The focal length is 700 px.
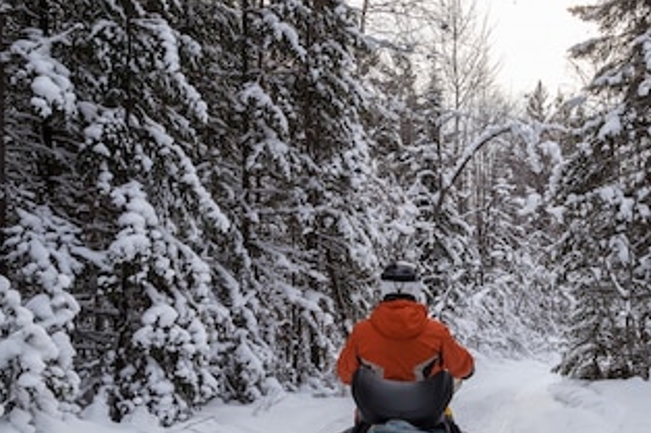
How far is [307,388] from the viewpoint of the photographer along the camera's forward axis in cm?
1358

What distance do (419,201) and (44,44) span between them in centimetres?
1413

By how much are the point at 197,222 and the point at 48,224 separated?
6.55 ft

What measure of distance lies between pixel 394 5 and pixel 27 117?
28.7ft

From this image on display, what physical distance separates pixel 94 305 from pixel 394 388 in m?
6.53

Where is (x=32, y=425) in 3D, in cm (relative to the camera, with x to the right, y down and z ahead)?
(-261, 191, 665)

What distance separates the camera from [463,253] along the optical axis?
2066 cm

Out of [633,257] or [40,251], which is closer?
[40,251]

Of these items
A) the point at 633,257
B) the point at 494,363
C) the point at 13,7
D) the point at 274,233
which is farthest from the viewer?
the point at 494,363

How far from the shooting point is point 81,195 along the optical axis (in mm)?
10243

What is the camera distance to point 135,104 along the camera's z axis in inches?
379

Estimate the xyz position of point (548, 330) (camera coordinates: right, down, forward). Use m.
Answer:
(11.95, 6.10, 35.80)

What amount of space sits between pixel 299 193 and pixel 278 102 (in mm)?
1710

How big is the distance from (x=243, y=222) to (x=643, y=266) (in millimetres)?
7165

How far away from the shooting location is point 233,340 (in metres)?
11.1

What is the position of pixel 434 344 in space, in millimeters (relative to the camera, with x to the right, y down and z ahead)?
(781, 921, 4885)

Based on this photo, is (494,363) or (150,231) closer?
(150,231)

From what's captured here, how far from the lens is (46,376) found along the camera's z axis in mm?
6783

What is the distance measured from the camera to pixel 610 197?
1207cm

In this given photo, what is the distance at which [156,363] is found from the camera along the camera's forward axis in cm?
907

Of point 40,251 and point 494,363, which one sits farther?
point 494,363

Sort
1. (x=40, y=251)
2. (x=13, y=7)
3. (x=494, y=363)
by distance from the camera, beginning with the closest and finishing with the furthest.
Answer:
(x=40, y=251), (x=13, y=7), (x=494, y=363)

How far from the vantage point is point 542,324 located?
3513 cm
